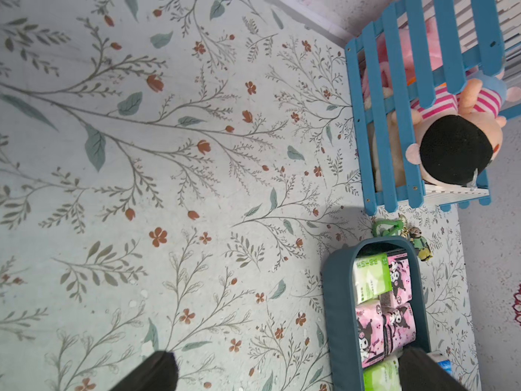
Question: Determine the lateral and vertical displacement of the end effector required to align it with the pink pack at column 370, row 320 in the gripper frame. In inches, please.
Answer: 3.9 inches right and 6.6 inches down

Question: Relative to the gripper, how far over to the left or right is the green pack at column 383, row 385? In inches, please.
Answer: 4.5 inches right

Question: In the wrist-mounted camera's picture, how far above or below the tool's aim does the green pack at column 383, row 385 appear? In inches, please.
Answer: 9.3 inches down

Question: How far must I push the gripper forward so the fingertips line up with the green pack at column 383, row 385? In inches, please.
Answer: About 5.4 inches

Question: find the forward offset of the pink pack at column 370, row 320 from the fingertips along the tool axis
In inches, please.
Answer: About 6.8 inches

